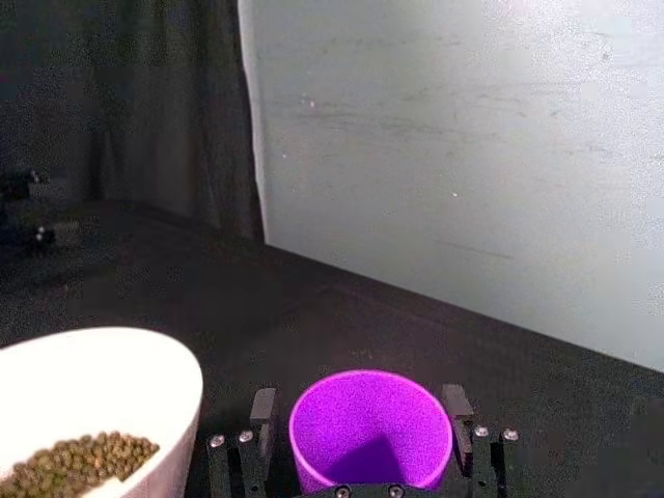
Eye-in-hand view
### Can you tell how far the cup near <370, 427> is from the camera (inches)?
8 in

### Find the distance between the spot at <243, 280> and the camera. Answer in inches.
19 in

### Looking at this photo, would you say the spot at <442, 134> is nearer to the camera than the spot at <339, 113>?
Yes

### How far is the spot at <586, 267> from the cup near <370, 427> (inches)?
21 in

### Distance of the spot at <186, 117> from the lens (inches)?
34 in

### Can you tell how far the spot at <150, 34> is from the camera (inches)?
31 in

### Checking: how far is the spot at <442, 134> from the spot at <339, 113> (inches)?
9 in

